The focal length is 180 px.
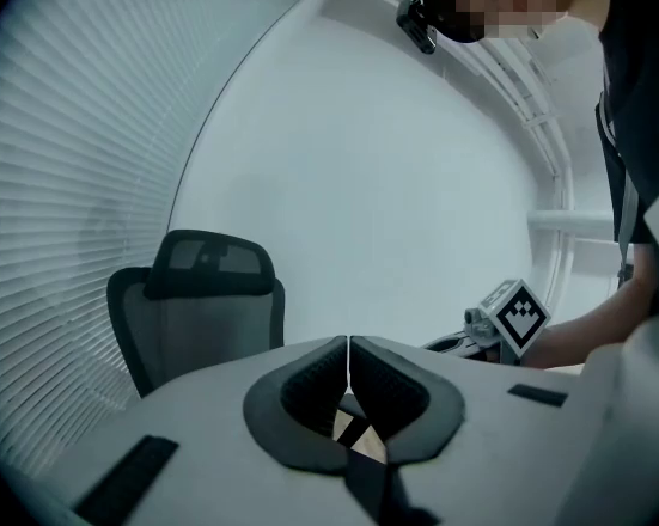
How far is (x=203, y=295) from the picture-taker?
0.455 m

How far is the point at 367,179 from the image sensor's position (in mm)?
813

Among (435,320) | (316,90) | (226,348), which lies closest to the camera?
(226,348)

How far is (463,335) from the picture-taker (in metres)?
0.207

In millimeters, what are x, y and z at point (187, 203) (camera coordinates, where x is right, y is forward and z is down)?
(-512, 542, -199)

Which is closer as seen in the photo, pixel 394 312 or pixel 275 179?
pixel 275 179

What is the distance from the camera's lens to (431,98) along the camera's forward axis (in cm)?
86.1

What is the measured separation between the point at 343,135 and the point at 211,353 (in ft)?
3.299

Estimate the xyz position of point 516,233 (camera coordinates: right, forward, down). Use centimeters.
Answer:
(187.9, 126.6, -26.1)

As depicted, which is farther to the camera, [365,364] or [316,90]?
[316,90]

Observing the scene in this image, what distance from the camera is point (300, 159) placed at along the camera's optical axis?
0.716 meters

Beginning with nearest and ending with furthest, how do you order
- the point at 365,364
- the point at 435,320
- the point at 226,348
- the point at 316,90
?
the point at 365,364 < the point at 226,348 < the point at 316,90 < the point at 435,320

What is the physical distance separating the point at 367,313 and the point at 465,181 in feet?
3.779

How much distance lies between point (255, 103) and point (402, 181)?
2.723ft

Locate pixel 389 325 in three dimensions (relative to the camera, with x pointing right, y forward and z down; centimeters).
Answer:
(31.9, 92.7, 34.6)

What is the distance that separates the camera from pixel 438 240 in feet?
3.181

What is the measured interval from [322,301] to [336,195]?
1.602 feet

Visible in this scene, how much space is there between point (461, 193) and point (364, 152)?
767 mm

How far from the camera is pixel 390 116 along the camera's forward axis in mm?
804

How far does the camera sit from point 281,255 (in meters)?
0.747

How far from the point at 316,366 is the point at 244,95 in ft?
3.162

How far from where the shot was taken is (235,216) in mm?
671
